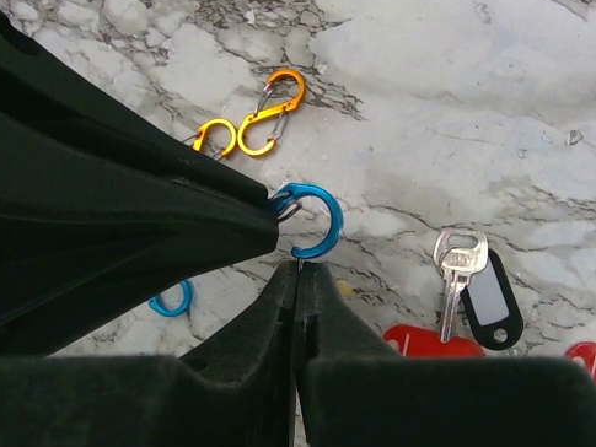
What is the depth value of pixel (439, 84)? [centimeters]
24.1 cm

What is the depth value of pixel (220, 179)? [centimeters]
12.9 cm

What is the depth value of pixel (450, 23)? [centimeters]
24.5 cm

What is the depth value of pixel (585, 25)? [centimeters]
22.7 cm

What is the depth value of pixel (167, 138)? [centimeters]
12.0 cm

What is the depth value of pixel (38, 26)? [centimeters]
31.5 cm

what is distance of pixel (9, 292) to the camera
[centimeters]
10.6 cm

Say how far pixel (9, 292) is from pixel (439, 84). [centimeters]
20.9 cm

